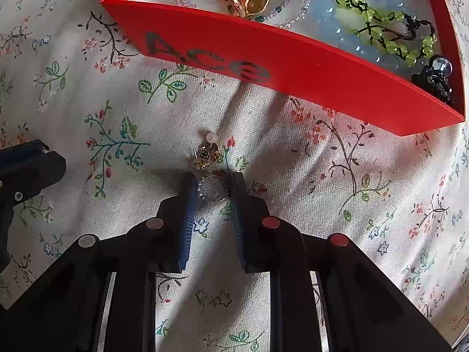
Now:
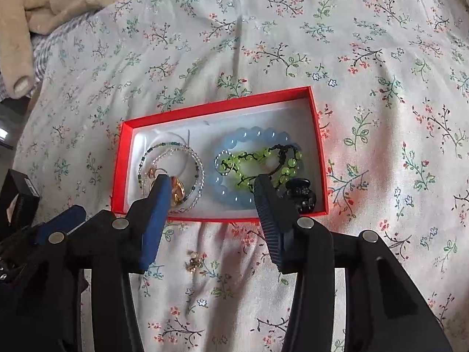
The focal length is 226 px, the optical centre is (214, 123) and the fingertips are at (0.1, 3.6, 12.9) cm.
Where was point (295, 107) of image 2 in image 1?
out of view
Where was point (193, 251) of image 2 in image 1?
[211, 130]
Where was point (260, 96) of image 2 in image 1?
out of view
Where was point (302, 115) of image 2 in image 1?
[424, 8]
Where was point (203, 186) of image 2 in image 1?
[307, 7]
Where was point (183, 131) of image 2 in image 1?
out of view
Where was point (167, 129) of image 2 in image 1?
out of view
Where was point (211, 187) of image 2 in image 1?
[317, 18]
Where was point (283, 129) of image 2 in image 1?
[408, 7]
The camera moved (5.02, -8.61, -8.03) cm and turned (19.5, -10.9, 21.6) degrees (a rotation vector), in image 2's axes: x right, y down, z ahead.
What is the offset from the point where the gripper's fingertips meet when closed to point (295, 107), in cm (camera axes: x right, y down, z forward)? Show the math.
In image 1: out of view, so can't triangulate
Estimated depth ≈ 16.8 cm
Right of the camera ≈ 6.3 cm
Down from the camera ≈ -1.2 cm
Offset = (right, down, depth) - fingertips = (6.3, -1.2, 16.8) - (0.1, 3.6, 12.9) = (6.2, -4.8, 3.9) cm
Between the fingers? no
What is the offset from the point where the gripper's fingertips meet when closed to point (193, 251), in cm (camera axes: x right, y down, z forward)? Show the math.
In image 1: (211, 130)
Lens distortion: significant, but it mostly cancels in the depth
With the camera's turn undone = (211, 130) rotated by (-19.5, 10.9, -21.6) degrees = (274, 202)
Shift in x = 274 - 193 = 81 px
Pixels from centre = 274 - 214 = 60 px
Depth = (focal length * move right - pixels from centre * move ahead) / shift = (226 * 5.02 - 60 * (-8.03)) / 81 = (1134.52 - (-481.8)) / 81 = 1616.32 / 81 = 20.0 cm
Right of the camera ≈ -2.1 cm
Down from the camera ≈ 12.9 cm
Offset = (right, down, depth) - fingertips = (-2.1, 12.9, 20.0) - (0.1, 3.6, 12.9) = (-2.2, 9.3, 7.1) cm
Between the fingers? no
